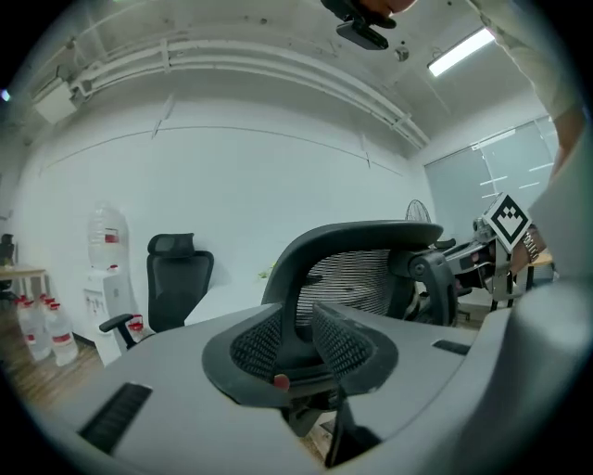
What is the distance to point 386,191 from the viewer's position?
2.029 meters

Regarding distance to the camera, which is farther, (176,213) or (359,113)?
(359,113)

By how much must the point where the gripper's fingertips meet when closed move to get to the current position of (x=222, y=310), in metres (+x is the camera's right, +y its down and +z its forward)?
(-0.378, 0.332, 0.495)

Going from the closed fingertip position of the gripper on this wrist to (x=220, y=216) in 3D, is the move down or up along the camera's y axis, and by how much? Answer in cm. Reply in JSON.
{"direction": "up", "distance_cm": 20.4}

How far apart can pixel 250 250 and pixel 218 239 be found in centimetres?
29.5

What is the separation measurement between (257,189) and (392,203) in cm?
211.3

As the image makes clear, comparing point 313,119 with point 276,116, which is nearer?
point 276,116

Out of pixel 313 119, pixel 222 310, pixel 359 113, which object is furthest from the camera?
pixel 359 113

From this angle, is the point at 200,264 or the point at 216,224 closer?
the point at 200,264

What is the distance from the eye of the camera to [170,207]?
0.975 meters

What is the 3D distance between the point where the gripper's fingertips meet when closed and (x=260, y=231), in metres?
1.179

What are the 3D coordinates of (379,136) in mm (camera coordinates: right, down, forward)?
(1732, -2032, 2328)

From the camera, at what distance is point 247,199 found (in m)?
1.233

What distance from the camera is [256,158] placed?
1.316 meters

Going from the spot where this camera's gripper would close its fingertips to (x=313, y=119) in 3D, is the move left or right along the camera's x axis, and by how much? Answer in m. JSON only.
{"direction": "right", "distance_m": 0.244}

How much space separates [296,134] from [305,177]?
63.3 cm

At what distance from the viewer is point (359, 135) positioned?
2055 millimetres

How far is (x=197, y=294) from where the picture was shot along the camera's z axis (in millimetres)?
850

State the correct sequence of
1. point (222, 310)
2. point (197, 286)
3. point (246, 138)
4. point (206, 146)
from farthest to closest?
point (246, 138), point (206, 146), point (197, 286), point (222, 310)

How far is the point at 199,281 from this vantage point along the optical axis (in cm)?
87.3

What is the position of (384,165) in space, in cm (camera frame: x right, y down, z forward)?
(161.6, -125.0, 216.2)

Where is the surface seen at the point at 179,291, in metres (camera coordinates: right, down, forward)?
(-0.868, 0.430, 0.813)

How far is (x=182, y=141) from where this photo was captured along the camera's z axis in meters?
1.051

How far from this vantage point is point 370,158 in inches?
79.67

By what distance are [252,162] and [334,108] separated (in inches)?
79.46

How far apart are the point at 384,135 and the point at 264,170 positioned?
2.940 meters

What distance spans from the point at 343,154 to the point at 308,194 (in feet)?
3.108
